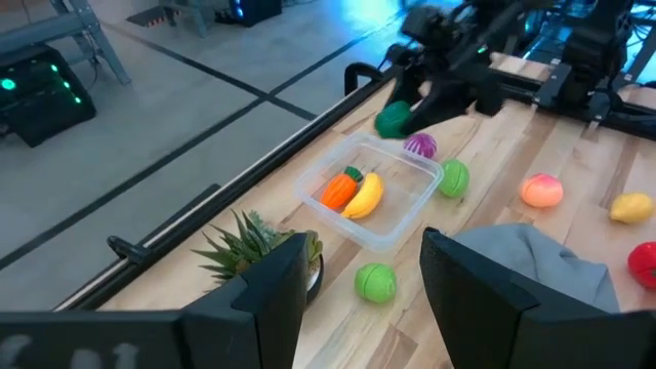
how far is the hand from the orange carrot at (338, 190) at the finger tips
(Unit: metres) Answer in JSON.
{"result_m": 0.404}
Would you say the yellow banana at (365, 195) is left or right of the gripper? Answer in JSON.
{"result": "right"}
fingertips to the yellow banana at (365, 195), forward component along the approach axis only? (Unit: metres) Answer in JSON.
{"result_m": 0.375}
